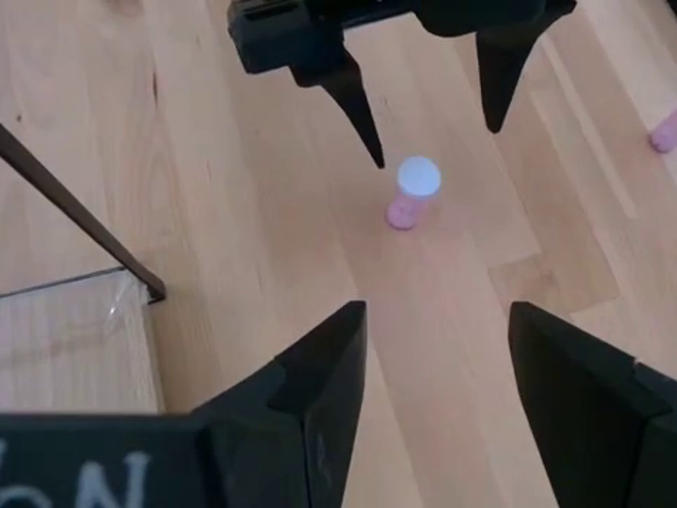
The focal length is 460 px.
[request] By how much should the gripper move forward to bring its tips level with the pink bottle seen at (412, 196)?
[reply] 173 mm
